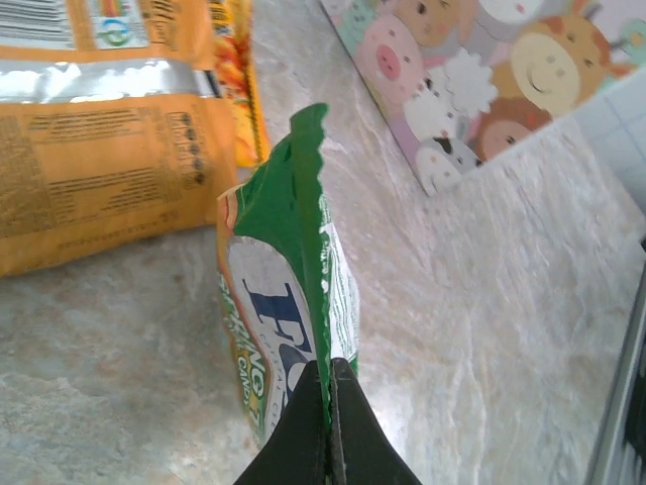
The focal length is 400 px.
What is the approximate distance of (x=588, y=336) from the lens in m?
0.39

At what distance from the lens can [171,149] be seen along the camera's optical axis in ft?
0.65

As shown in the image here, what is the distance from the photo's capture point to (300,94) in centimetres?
30.5

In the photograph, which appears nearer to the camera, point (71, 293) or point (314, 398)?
point (314, 398)

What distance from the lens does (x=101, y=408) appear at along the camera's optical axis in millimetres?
178

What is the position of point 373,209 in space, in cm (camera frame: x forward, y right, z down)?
(30.2, 4.0, -2.6)

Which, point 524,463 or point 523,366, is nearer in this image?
point 524,463

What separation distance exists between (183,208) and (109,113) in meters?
0.06

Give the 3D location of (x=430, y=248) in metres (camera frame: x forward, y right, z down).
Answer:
(0.318, 0.087, 0.003)

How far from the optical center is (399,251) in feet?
0.98

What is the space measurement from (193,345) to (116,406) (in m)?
0.04

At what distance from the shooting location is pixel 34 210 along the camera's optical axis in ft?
0.53

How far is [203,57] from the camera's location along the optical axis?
223 millimetres

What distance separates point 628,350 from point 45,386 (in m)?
0.51

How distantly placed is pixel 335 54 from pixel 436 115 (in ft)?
0.36

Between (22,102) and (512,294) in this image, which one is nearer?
(22,102)

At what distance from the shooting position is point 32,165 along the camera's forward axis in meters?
0.16

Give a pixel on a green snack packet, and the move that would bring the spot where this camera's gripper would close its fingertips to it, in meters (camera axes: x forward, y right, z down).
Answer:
(291, 303), offset (0.023, -0.010, -0.015)
